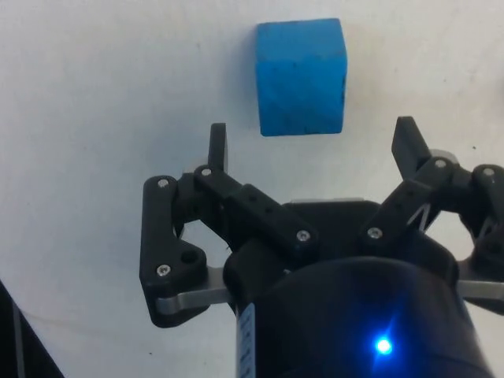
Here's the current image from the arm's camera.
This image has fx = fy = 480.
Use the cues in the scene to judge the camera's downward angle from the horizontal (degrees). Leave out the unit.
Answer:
49
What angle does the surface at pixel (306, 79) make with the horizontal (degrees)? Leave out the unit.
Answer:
3
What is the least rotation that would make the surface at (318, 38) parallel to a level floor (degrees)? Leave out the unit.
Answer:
90
